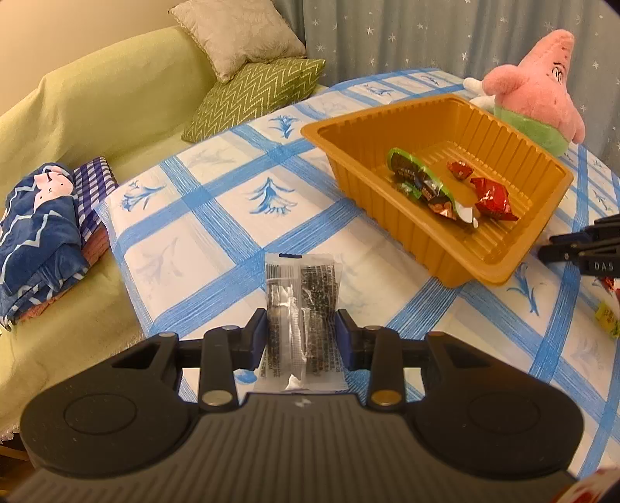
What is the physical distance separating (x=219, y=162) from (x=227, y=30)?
0.84 m

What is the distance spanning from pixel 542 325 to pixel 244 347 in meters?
0.25

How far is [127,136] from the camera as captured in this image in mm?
890

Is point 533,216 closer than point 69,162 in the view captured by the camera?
Yes

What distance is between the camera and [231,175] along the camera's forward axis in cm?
31.2

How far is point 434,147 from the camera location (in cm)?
35.0

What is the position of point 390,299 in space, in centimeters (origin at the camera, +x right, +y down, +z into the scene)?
(6.7, 4.1, 21.1)

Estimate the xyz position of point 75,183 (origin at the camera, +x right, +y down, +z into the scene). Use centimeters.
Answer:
(-74.3, -20.3, 71.5)

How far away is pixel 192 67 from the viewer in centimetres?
90.2

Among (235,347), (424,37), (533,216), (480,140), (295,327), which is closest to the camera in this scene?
(235,347)

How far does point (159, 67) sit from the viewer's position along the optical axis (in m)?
0.83

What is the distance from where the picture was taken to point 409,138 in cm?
32.4

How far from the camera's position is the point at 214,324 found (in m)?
0.20

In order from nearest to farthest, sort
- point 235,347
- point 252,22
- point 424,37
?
1. point 235,347
2. point 424,37
3. point 252,22

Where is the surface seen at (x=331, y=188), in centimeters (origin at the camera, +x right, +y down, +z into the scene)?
(2.9, -5.8, 29.2)

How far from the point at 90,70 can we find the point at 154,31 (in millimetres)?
316

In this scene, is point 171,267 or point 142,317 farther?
point 171,267

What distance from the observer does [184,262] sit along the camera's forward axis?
9.31 inches

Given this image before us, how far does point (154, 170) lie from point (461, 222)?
0.36 metres

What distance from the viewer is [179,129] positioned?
1028 millimetres

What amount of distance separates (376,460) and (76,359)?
0.97 metres

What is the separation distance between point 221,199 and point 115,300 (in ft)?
1.99

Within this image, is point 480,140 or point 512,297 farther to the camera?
point 480,140
